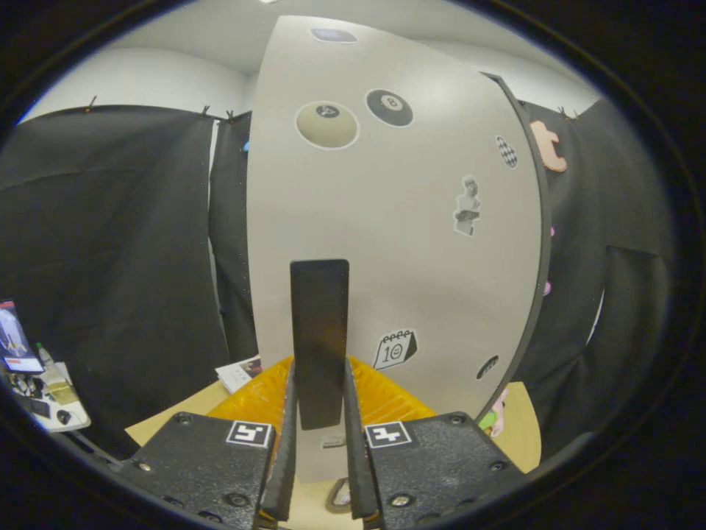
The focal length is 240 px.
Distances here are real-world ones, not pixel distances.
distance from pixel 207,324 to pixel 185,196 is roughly 69.3 centimetres
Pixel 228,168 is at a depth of 94.3 centimetres.
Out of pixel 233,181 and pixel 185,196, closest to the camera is pixel 185,196.
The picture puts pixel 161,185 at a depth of 68.9 centimetres.
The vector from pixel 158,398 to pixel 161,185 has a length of 112.7 centimetres.
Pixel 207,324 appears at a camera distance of 94.0 centimetres.
